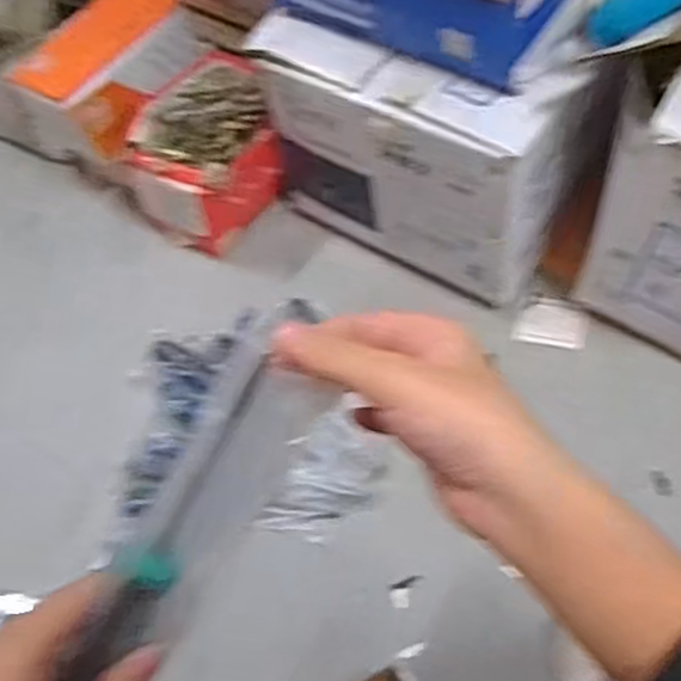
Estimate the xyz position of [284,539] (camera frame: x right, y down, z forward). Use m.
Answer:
(-0.052, 0.192, 0.788)

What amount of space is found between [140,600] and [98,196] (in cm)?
79.9

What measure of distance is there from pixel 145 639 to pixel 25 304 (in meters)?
0.899

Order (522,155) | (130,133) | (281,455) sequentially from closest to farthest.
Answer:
(281,455), (522,155), (130,133)

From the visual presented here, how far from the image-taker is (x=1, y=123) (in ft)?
3.562

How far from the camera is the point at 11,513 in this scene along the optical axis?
3.954 feet

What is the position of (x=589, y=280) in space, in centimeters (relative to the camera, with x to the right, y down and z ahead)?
(26.4, -6.3, 85.8)

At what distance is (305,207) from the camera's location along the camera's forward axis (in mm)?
1018

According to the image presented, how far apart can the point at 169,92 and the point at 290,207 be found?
182 mm

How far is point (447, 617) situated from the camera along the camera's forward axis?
0.734 metres

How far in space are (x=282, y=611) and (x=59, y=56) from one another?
0.673m

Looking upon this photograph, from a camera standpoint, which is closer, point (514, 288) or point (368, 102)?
point (368, 102)

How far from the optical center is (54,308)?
1.136 metres

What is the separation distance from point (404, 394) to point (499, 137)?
20.63 inches

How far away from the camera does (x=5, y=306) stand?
1.169 meters

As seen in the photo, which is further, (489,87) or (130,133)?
(130,133)

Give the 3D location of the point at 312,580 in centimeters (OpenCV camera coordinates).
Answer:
(-2.6, 22.7, 76.8)

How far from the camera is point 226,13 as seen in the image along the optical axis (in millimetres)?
1057

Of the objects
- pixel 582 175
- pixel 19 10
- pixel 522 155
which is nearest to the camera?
pixel 522 155

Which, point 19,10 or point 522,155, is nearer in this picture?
point 522,155

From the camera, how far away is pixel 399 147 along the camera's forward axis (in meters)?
0.814

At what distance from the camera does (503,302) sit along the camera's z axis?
905 mm

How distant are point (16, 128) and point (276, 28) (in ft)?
1.303
